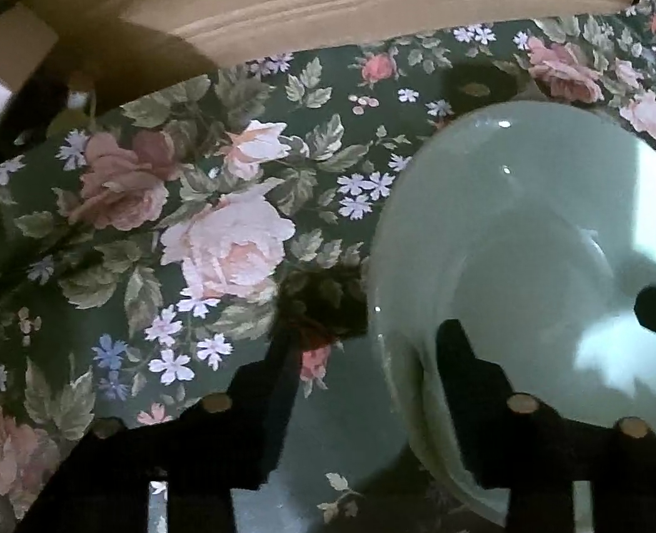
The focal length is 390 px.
depth to the floral cloth at pixel column 151, row 231 (inches): 6
greater camera distance (the spot at pixel column 605, row 55, the pale green bowl at pixel column 558, row 237): spot at pixel column 605, row 55
camera depth of the spot at pixel column 276, row 248 (inches): 6
closer to viewer the spot at pixel column 111, row 223 vs the spot at pixel column 398, row 101: spot at pixel column 111, row 223
the spot at pixel column 474, row 290 camera distance (inches): 5
distance from camera to the spot at pixel column 299, row 104 (inches): 7
sensor-to-spot at pixel column 431, row 30 distance (inches): 8
true distance the spot at pixel column 299, row 104 to the floral cloth at pixel column 151, row 231 (inches): 4
